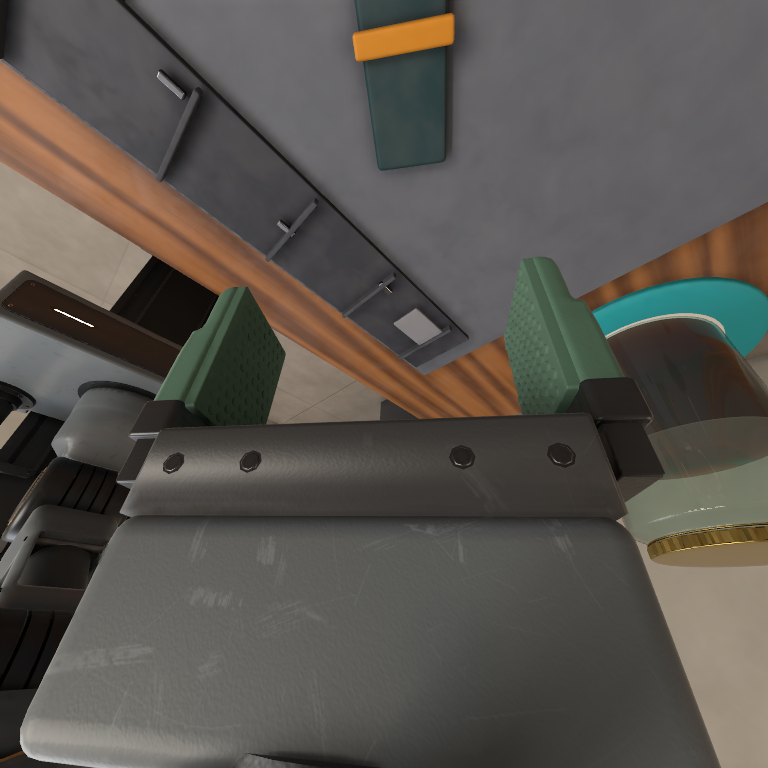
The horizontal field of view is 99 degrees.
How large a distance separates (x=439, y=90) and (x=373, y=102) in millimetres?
63

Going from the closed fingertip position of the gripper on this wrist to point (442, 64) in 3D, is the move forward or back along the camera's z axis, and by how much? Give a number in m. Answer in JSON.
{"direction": "forward", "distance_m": 0.164}

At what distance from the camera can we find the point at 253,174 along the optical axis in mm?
372

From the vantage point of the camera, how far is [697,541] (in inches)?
15.20

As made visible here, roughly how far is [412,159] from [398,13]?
10.6cm

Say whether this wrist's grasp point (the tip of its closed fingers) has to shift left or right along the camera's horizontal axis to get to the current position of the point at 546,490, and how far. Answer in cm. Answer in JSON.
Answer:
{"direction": "right", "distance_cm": 2.8}

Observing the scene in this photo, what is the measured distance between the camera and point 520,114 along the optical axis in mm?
327

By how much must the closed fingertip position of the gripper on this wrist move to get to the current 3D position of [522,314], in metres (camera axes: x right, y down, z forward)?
(0.045, 0.005, -0.022)

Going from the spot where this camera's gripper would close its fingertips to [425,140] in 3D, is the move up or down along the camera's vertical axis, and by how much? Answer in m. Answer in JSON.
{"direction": "up", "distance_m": 0.223}

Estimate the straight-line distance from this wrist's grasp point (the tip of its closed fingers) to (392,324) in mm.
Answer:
428

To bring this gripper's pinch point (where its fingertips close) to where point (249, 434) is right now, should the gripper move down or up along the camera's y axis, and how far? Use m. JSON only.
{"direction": "down", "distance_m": 0.039}

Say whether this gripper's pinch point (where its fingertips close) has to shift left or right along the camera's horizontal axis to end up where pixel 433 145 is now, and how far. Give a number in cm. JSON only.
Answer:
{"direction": "right", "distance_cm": 5.1}

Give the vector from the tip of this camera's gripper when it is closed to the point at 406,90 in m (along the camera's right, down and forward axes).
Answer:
(0.021, -0.247, 0.179)

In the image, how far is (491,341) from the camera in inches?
23.08

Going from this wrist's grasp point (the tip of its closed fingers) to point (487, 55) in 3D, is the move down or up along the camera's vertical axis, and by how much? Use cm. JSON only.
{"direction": "up", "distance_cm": 26.6}

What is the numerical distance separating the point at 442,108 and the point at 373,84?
68 millimetres

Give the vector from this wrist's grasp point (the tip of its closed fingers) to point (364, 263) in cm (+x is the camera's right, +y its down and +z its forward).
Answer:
(-2.7, -14.1, 33.0)

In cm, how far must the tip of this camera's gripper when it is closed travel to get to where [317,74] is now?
32.5

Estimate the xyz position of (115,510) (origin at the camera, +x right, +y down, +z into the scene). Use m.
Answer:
(-0.378, 0.178, 0.463)

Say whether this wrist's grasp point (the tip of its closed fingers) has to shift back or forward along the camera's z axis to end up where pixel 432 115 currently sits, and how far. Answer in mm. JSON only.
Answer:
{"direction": "forward", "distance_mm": 193}
